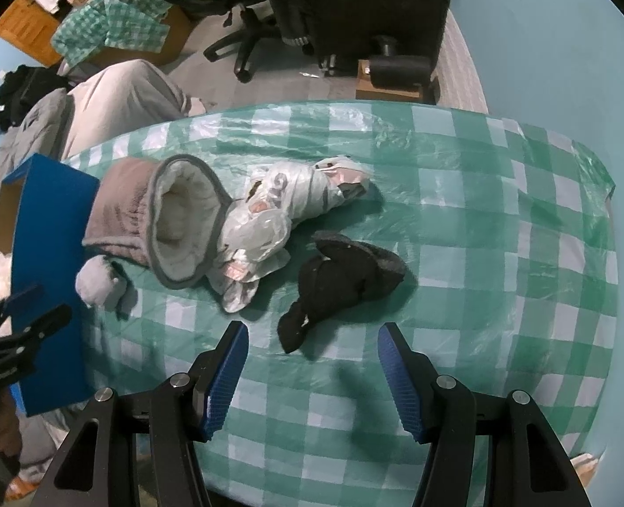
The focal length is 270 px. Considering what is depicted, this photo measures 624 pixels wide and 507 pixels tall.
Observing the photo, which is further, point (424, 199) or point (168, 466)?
point (424, 199)

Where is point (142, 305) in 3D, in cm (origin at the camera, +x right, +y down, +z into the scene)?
(-16.7, 5.0, 22.9)

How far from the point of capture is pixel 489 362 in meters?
0.162

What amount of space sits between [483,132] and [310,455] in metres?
0.307

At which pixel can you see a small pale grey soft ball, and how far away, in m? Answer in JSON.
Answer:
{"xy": [98, 283], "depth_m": 0.205}

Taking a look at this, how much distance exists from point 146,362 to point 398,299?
0.796ft

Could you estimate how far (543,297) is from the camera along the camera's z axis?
0.156m

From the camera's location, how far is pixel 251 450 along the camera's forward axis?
0.189 m

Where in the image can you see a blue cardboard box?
(54,261)

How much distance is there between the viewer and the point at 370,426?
0.573 feet

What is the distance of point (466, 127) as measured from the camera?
184 mm

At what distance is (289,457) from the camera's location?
0.598ft

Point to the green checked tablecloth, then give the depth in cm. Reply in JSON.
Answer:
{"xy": [500, 248], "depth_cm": 17.0}

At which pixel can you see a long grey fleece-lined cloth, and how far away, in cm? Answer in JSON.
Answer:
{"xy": [146, 212], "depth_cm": 14.4}

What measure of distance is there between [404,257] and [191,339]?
0.188m

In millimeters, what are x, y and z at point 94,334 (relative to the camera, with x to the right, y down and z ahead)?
(-265, 96, 242)

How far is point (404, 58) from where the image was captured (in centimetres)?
72.3

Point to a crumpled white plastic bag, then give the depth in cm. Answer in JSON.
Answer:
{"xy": [279, 204], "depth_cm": 17.1}

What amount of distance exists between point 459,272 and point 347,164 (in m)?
0.110

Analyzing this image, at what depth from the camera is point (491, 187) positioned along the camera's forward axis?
0.577ft

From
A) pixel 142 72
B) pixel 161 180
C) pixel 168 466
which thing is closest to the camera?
pixel 168 466

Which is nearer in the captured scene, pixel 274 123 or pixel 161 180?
pixel 161 180
